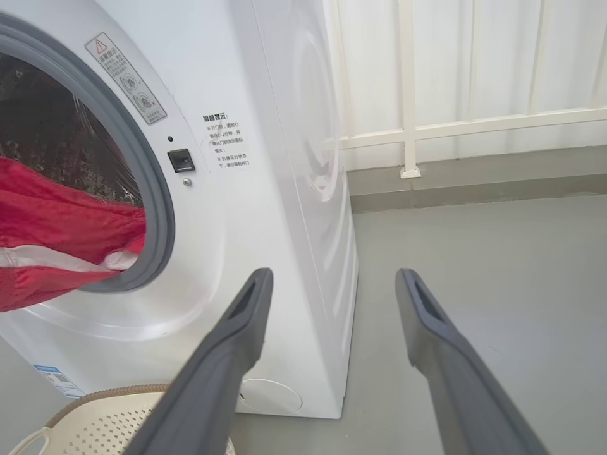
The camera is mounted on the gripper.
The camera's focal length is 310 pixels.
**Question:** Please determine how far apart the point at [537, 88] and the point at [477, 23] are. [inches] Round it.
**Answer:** Around 10 inches

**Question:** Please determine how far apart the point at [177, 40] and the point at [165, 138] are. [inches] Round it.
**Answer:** Around 4 inches

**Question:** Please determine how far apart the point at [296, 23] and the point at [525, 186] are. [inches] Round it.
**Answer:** Around 33 inches

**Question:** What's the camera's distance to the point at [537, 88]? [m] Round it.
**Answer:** Around 0.82 meters

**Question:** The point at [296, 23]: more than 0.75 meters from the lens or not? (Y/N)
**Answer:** N

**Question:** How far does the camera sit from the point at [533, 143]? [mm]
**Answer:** Around 945 millimeters

